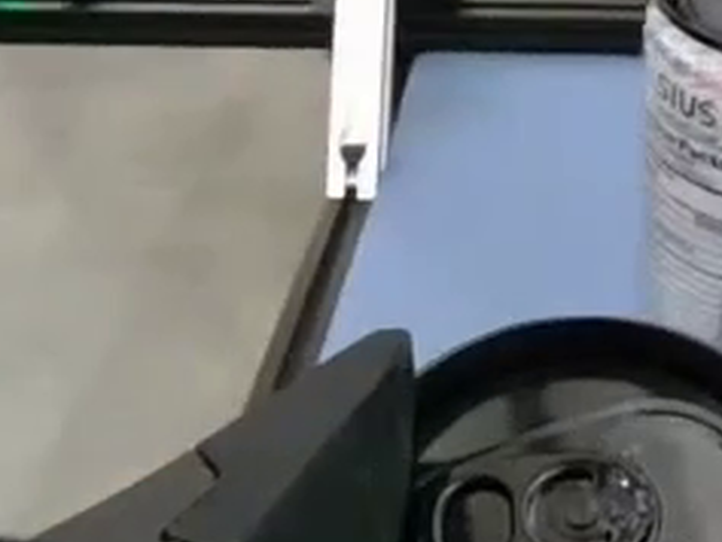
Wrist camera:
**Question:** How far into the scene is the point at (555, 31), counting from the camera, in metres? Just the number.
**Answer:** 0.436

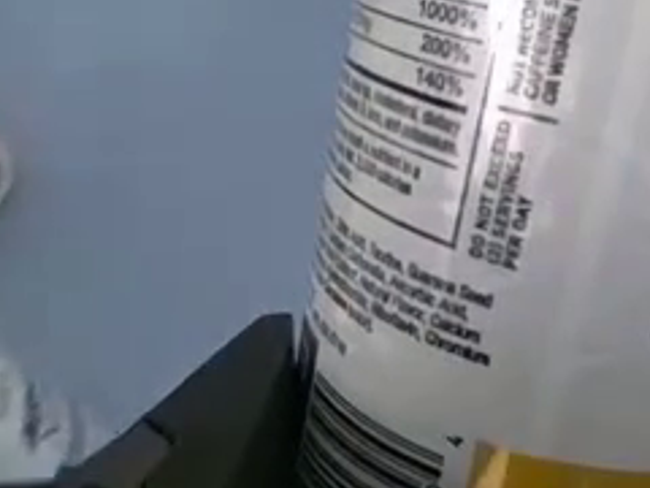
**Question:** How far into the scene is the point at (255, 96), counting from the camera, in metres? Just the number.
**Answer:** 0.457

